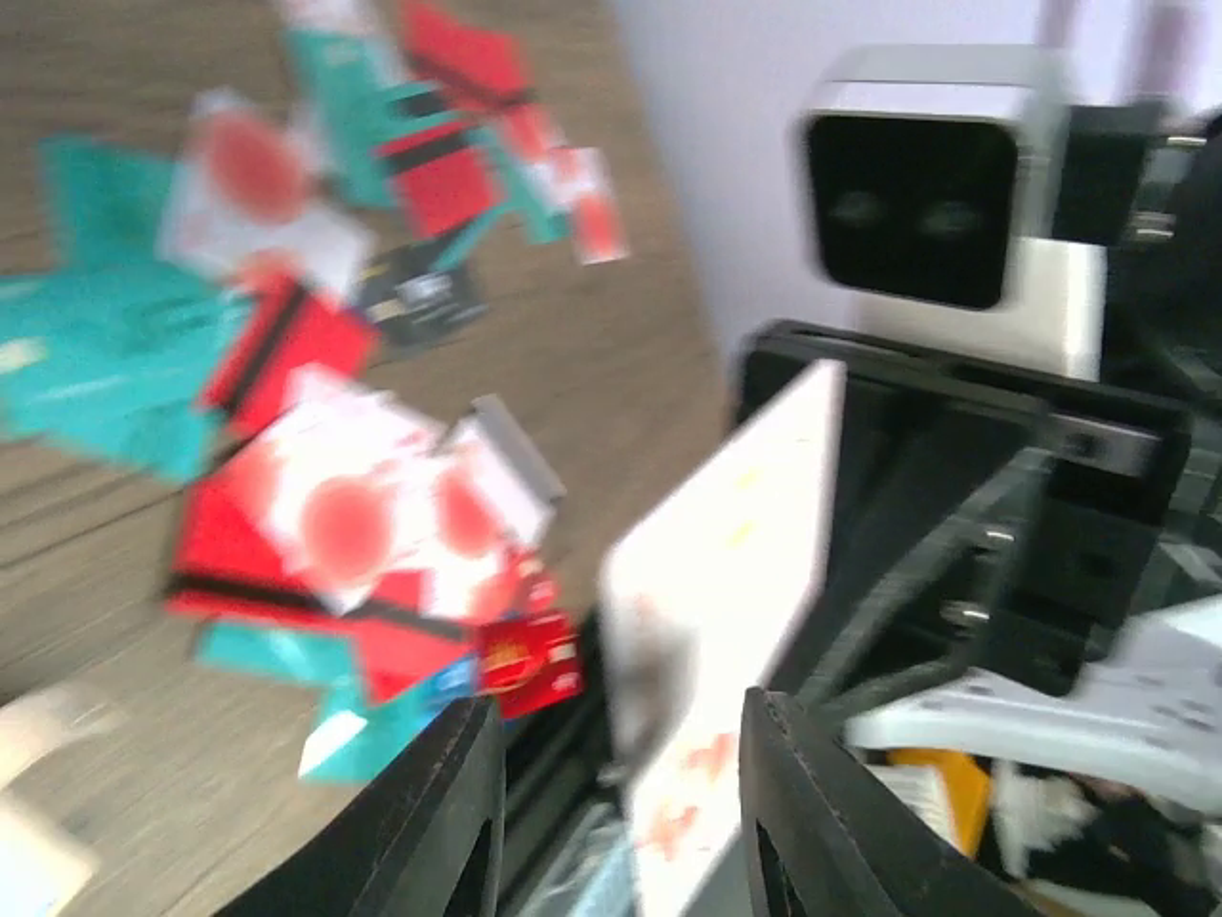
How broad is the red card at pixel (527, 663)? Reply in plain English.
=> The physical width of the red card at pixel (527, 663) comes out to 0.054 m.
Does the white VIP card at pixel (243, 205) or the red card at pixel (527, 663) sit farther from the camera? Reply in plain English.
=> As for the white VIP card at pixel (243, 205) and the red card at pixel (527, 663), the farther away is the red card.
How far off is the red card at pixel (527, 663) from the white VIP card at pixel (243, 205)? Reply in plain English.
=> In the real scene, the white VIP card at pixel (243, 205) and the red card at pixel (527, 663) are separated by 0.282 m, point to point.
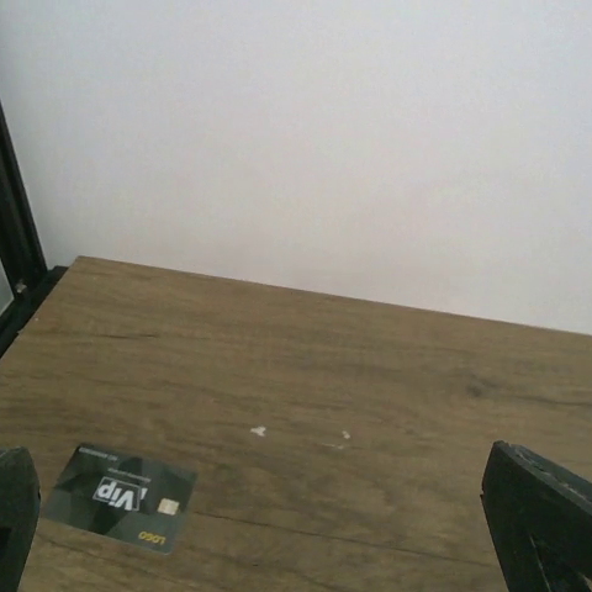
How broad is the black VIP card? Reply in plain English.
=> The physical width of the black VIP card comes out to 0.051 m.
